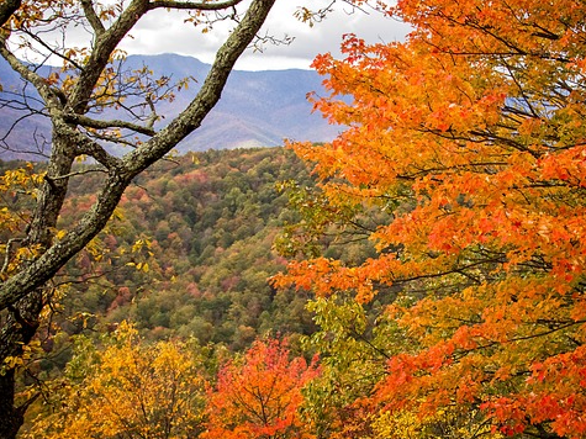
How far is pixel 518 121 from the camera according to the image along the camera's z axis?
14.9ft

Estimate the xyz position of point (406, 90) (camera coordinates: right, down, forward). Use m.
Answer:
(1.04, -1.18, 4.02)

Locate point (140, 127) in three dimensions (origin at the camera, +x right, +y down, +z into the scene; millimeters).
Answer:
(-1006, -608, 3039)

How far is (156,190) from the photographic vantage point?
72.4 m

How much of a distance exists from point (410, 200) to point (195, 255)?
202 ft

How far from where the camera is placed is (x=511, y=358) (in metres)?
4.17

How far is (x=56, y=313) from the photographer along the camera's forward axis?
12.9 ft

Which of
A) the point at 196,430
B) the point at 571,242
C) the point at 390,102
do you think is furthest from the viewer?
the point at 196,430

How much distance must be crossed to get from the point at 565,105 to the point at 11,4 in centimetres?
471

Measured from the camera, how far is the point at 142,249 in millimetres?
4103

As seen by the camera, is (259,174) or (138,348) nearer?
(138,348)

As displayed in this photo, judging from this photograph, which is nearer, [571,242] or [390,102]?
[571,242]

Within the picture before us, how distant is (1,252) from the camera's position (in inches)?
153

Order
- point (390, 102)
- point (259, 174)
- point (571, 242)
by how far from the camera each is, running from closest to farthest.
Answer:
point (571, 242) → point (390, 102) → point (259, 174)

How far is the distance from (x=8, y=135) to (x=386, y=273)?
347cm

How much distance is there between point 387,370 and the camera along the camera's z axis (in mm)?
6029

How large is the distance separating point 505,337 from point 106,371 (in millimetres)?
12839

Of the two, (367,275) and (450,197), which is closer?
(450,197)

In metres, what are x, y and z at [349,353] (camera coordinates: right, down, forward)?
(0.78, 1.83, 6.01)

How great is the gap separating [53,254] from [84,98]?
4.98 ft

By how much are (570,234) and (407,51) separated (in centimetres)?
282

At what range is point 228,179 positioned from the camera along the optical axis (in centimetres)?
7776

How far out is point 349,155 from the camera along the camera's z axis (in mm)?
4489
